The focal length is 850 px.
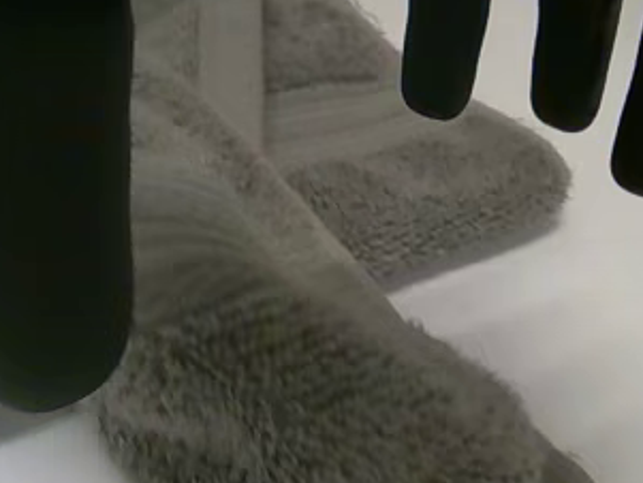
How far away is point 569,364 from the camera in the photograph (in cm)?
25.6

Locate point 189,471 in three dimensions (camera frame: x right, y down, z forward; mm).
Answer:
(-27, 46, 172)

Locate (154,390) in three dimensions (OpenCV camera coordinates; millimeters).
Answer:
(-33, 30, 174)

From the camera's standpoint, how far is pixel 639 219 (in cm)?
33.4

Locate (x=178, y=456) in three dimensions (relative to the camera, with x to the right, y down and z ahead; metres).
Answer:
(-0.029, 0.044, 0.172)

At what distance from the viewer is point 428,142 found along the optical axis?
1.023 feet

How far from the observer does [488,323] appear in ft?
0.85

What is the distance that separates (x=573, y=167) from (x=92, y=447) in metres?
0.24

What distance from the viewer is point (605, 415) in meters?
0.24

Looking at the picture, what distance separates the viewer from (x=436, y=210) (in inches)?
11.36

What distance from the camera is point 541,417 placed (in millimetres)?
235

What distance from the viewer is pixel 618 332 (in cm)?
27.6

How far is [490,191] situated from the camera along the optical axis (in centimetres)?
30.4
